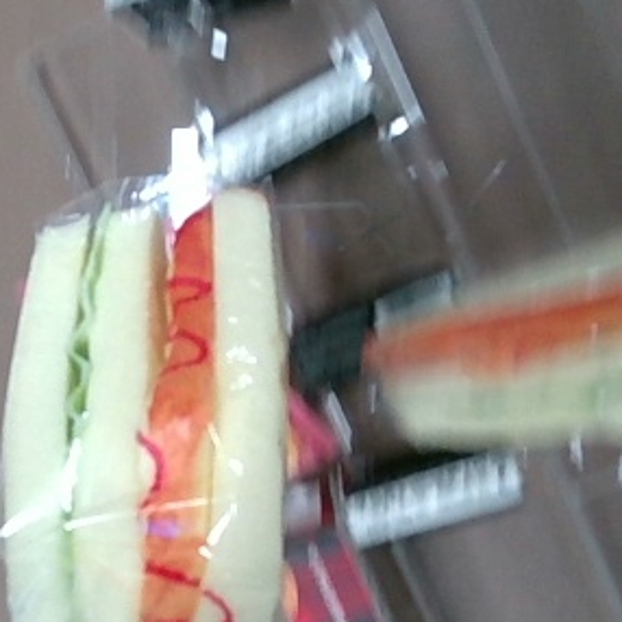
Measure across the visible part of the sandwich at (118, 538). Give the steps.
True size: about 4.6 cm
Edge pixels: (1, 538), (281, 538)
Size in the image = 281 - 1 = 280 px
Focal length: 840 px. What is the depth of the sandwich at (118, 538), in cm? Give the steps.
Distance from the camera = focal length * true size / size in the image = 840 * 4.6 / 280 = 13.8 cm
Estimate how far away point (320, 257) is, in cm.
47.9
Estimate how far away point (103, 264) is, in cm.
16.2
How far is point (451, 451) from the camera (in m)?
0.359
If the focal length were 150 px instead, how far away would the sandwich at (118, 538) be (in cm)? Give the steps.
Distance from the camera = focal length * true size / size in the image = 150 * 4.6 / 280 = 2.5 cm
